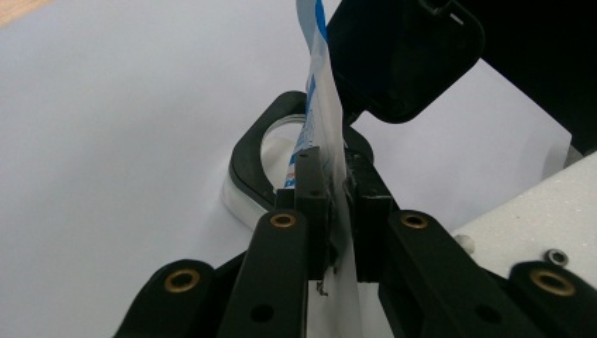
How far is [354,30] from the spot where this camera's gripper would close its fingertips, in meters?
0.099

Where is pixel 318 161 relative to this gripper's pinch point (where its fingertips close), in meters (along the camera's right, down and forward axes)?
(-0.003, -0.005, -0.008)

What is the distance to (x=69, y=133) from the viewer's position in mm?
220

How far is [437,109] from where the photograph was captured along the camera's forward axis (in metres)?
0.344

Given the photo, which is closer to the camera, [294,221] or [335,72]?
[294,221]

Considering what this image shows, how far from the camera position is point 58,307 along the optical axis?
0.185m

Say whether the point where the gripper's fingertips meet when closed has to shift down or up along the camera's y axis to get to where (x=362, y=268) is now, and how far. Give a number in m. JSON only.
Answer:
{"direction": "down", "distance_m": 0.026}

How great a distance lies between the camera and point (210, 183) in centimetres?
23.9

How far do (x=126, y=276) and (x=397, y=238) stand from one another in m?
0.199

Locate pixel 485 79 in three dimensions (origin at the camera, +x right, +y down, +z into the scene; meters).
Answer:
(0.239, -0.115, 0.388)

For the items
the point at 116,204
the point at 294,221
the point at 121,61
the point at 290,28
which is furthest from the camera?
the point at 290,28

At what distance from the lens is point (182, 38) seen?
0.901 feet

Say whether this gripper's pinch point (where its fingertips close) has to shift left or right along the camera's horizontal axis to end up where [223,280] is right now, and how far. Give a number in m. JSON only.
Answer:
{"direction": "left", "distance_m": 0.026}

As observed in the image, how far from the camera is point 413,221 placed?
0.075 meters

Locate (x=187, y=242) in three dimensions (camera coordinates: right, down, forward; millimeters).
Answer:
(-80, 53, 220)

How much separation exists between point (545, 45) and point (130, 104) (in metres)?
0.563

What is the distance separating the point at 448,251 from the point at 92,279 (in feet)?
0.714

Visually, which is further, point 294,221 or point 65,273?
point 65,273

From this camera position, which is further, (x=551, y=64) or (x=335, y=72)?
(x=551, y=64)

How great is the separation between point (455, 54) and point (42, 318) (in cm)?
27.6

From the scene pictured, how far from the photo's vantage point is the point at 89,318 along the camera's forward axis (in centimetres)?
18.8

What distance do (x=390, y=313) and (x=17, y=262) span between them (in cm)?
22.7

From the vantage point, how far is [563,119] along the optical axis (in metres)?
0.482

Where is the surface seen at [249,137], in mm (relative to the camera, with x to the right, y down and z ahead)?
(-27, -18, 172)

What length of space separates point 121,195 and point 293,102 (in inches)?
5.50

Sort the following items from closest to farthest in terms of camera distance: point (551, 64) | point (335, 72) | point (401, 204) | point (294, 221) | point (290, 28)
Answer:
point (294, 221), point (335, 72), point (401, 204), point (290, 28), point (551, 64)

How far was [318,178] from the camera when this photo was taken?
0.092 metres
